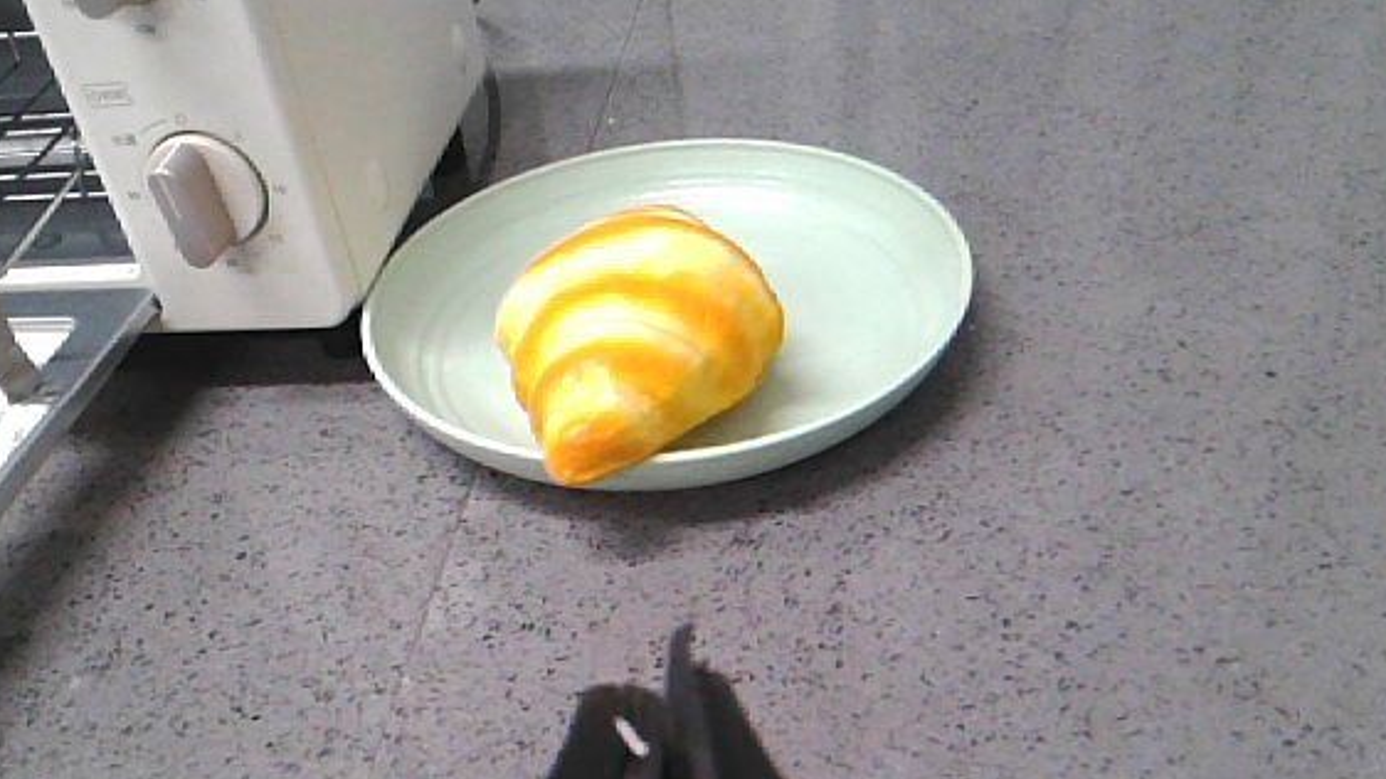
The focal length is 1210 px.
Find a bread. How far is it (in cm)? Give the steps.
Location: (639, 324)
Edge pixels: (517, 390), (760, 269)
Size in the image = sqrt((760 - 517)^2 + (390 - 269)^2) = 271 px
Physical size ≈ 7.6 cm
Distance = focal length * physical size / size in the image = 1210 * 7.6 / 271 = 33.9 cm
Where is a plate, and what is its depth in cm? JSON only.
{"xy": [859, 250], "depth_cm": 42.6}
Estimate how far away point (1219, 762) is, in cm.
26.1
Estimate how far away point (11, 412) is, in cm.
35.2
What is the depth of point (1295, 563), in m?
0.303
